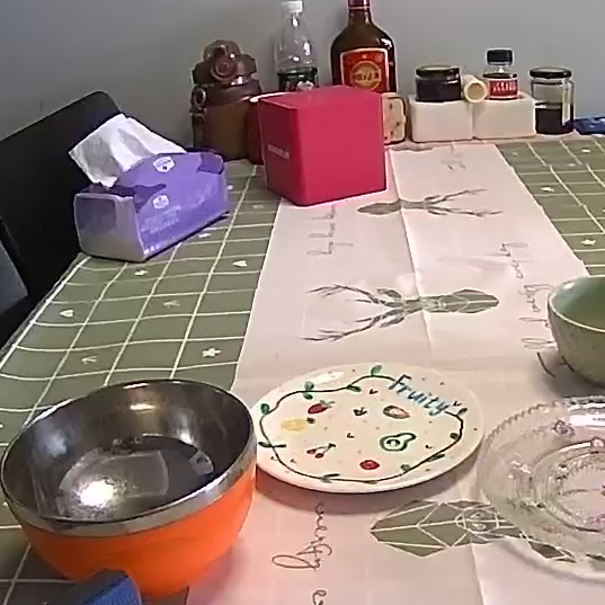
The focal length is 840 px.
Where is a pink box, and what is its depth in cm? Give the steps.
Pixel: (323, 141)
Opposite edges: (263, 153), (384, 137)
Apparent size = sqrt((384 - 263)^2 + (153 - 137)^2) = 122 px
Physical size ≈ 15.1 cm
Depth = focal length * physical size / apparent size = 840 * 15.1 / 122 = 104.0 cm
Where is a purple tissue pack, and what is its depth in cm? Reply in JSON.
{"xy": [167, 196], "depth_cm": 85.0}
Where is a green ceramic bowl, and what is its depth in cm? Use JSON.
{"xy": [598, 344], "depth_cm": 52.6}
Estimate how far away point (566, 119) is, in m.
1.258
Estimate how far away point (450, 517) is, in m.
0.449
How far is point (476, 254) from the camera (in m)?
0.799
